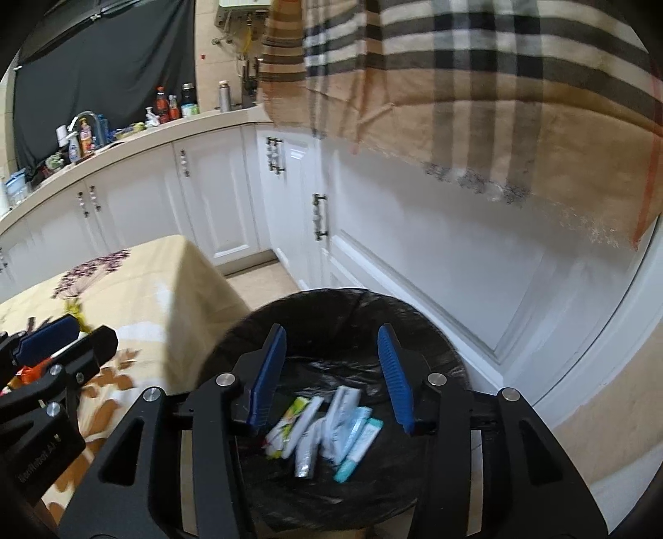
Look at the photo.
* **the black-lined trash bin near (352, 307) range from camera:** 13 in
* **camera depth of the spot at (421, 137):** 8 in
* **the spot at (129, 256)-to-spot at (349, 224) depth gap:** 9 in
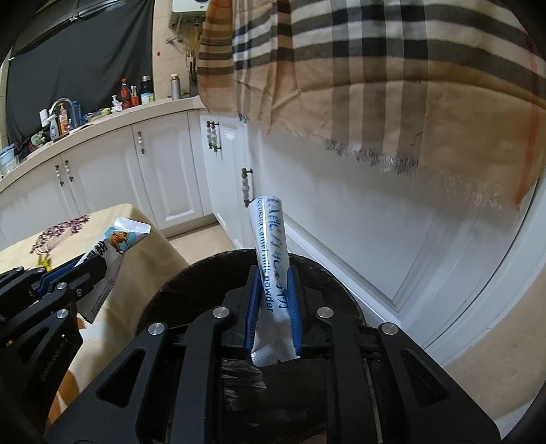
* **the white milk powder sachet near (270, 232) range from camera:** 5 in
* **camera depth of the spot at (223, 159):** 29 in
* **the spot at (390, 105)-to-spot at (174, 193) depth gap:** 36 in
